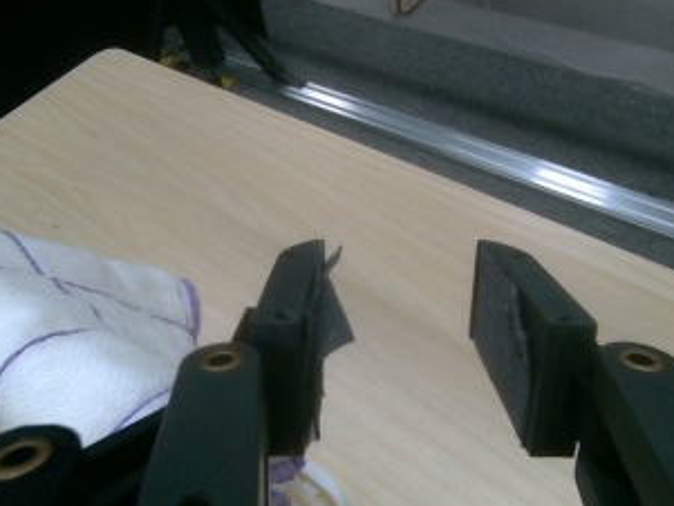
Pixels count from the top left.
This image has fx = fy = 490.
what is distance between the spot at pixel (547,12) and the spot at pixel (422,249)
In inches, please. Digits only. 59.9
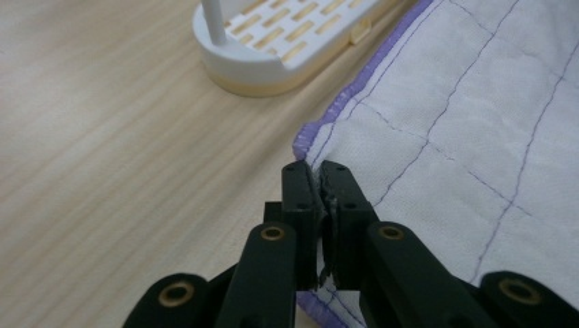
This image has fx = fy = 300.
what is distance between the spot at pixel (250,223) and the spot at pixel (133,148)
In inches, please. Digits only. 2.8
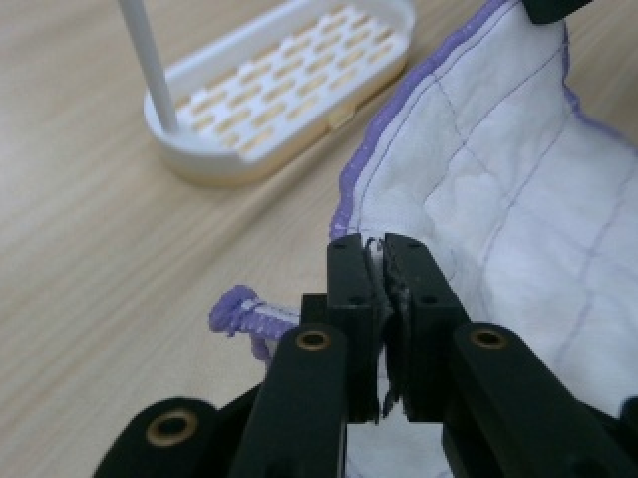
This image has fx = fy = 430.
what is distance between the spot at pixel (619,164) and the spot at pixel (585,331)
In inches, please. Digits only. 4.2
